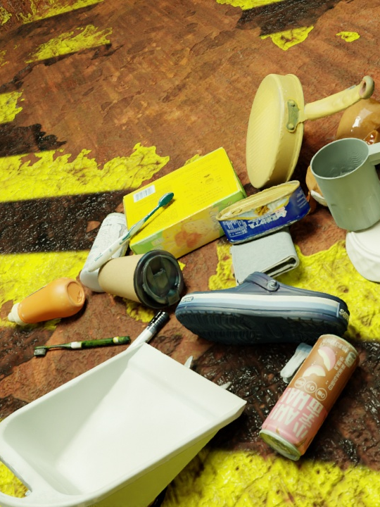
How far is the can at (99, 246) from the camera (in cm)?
114.0
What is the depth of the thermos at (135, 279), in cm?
103.6
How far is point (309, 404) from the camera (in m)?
0.74
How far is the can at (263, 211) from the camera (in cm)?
101.3
